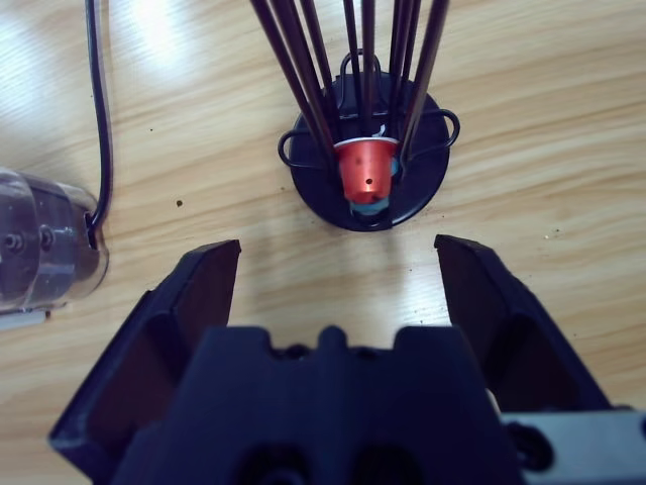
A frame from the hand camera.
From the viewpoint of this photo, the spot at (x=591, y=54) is 19.9 cm away.
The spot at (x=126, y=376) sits 6.2 cm from the camera.
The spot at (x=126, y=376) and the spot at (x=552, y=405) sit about 8.9 cm from each other.
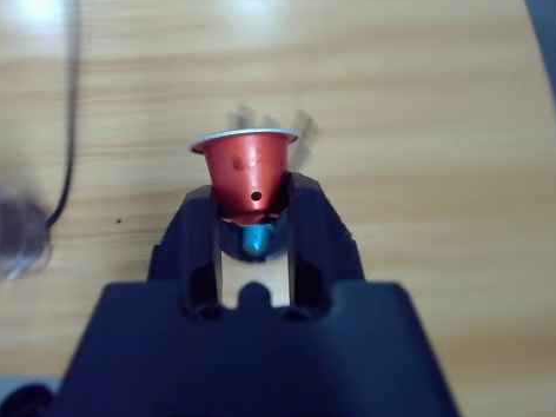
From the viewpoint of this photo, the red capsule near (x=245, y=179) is 10.9 cm away.
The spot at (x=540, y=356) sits 40.4 cm from the camera.
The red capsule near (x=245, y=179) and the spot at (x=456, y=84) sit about 44.0 cm from each other.
